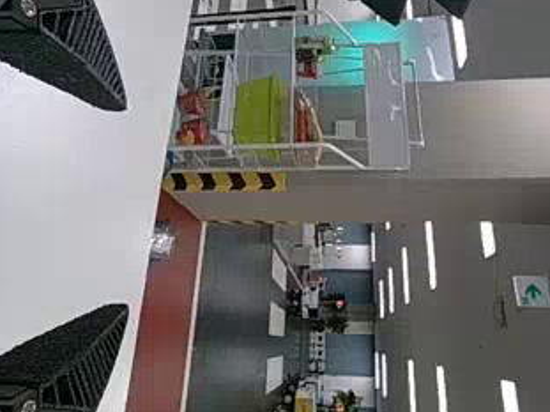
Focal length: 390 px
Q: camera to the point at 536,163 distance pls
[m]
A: around 2.1 m
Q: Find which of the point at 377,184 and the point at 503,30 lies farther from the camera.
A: the point at 503,30
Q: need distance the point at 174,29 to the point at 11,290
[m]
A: around 0.6 m
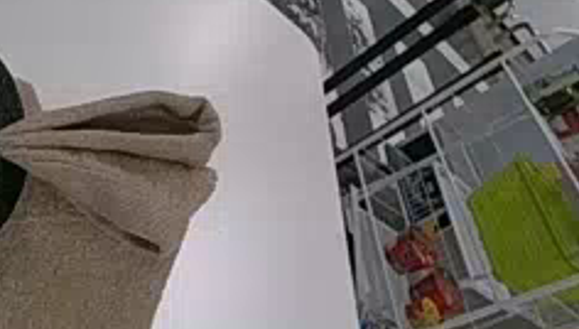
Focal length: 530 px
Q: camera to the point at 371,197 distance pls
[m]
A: around 2.4 m
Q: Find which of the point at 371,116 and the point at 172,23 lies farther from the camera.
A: the point at 371,116
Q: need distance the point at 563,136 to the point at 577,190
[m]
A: around 0.3 m
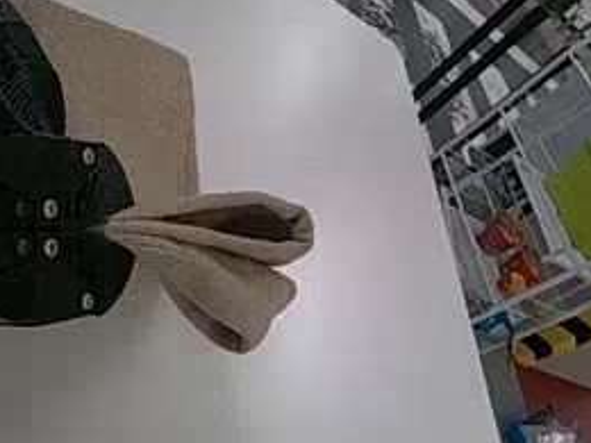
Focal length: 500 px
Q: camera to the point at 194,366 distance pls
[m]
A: around 0.3 m
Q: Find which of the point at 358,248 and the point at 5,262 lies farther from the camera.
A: the point at 358,248
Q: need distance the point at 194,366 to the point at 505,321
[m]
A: around 1.5 m
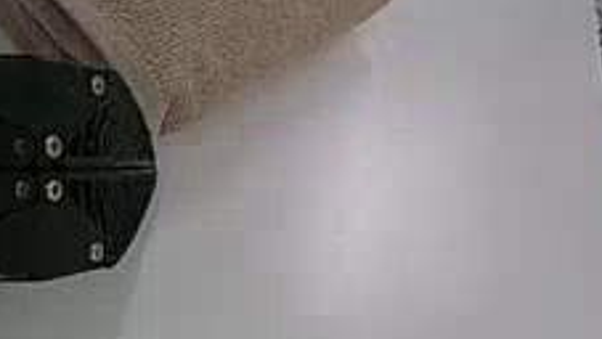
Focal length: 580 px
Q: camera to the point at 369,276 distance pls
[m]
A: around 0.3 m
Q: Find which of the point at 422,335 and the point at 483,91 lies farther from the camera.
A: the point at 483,91
